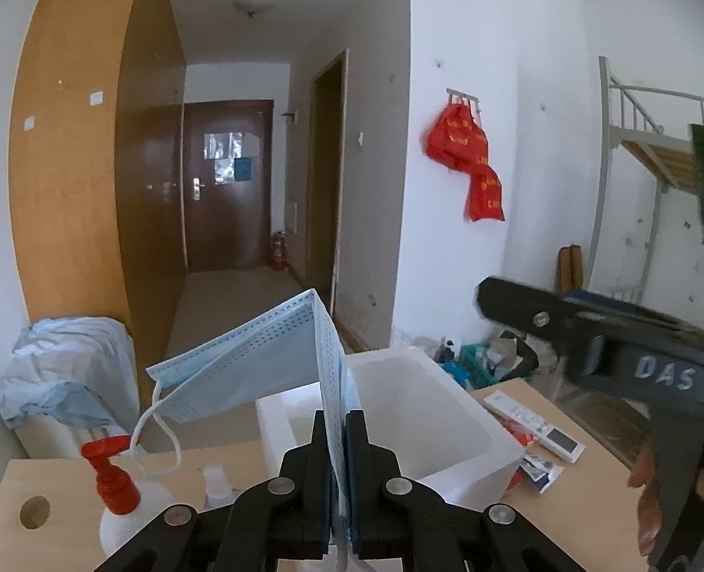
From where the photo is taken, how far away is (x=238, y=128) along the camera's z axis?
10.967 ft

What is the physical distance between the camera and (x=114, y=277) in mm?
1192

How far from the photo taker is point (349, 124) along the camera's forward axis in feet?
6.422

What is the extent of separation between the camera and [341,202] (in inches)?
85.83

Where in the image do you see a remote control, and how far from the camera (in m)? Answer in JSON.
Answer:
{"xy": [536, 423], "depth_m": 0.425}

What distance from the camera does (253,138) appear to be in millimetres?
3444

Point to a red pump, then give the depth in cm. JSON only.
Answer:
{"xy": [113, 477], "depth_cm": 13.7}

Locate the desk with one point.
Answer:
(5, 505)

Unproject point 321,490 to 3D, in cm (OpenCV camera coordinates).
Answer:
(-0.8, 5.1, 7.3)

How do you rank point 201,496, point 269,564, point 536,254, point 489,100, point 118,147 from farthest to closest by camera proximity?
point 536,254 → point 489,100 → point 118,147 → point 201,496 → point 269,564

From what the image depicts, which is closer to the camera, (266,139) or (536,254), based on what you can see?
(536,254)

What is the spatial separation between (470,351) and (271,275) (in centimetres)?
241.1

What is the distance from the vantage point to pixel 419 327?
174.5 cm

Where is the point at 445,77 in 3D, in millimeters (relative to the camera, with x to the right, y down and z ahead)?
(459, -1032, 1356)

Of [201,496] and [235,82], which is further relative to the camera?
[235,82]

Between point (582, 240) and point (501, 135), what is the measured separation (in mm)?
1162

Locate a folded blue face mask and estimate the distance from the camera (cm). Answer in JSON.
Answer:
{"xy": [276, 358], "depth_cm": 13.5}

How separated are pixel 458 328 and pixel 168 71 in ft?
9.243

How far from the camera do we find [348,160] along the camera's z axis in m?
2.033

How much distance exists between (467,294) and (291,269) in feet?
7.462

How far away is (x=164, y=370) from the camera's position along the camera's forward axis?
0.139 m
